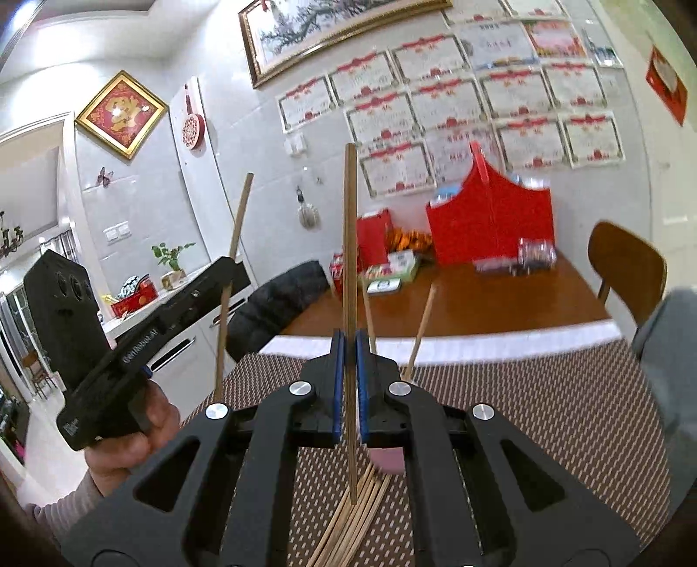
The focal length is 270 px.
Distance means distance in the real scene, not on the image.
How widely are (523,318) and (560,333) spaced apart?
0.323 feet

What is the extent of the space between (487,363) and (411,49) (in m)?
1.042

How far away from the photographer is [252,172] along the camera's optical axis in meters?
1.258

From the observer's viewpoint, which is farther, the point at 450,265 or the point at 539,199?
the point at 450,265

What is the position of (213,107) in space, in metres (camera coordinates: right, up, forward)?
(-0.787, 0.936, 1.198)

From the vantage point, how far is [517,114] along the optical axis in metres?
0.682

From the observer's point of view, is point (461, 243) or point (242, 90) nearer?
point (461, 243)

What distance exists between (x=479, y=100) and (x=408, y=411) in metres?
1.014

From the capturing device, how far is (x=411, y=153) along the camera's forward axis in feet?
3.001

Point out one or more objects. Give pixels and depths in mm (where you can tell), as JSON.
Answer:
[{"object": "dotted brown tablecloth", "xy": [544, 418], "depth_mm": 242}, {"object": "wooden table", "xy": [479, 305], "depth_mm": 565}, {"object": "grey-clad knee", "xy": [670, 331]}, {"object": "red bag", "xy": [488, 218], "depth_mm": 701}, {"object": "brown chair", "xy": [627, 261]}, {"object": "pink cup", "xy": [388, 459], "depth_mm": 246}]

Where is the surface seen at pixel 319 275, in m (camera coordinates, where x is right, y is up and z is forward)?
(-0.113, -0.021, 1.020)

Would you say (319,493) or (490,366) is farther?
(490,366)

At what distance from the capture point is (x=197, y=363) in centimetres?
115.0

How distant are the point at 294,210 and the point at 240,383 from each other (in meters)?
0.891

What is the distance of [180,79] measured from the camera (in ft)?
3.942

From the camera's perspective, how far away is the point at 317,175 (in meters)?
1.119

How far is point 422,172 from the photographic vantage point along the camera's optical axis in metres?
0.928

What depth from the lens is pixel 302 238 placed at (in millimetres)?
1288
